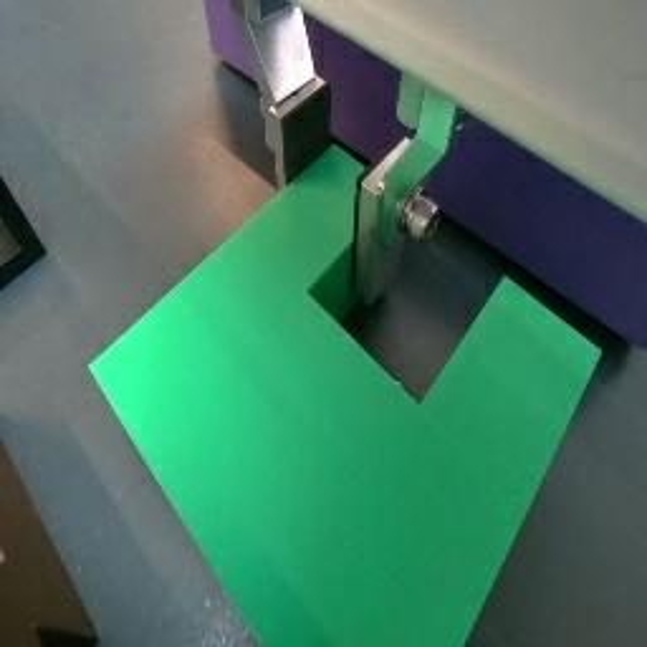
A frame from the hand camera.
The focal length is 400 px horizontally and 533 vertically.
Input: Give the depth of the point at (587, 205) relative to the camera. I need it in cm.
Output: 12.6 cm
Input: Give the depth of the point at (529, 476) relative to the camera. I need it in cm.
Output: 9.4 cm
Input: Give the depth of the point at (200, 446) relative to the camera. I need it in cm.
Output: 10.0 cm
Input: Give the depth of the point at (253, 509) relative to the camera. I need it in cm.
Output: 9.3 cm
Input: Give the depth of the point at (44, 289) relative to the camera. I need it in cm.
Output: 15.6 cm
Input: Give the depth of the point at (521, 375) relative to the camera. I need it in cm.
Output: 10.6 cm
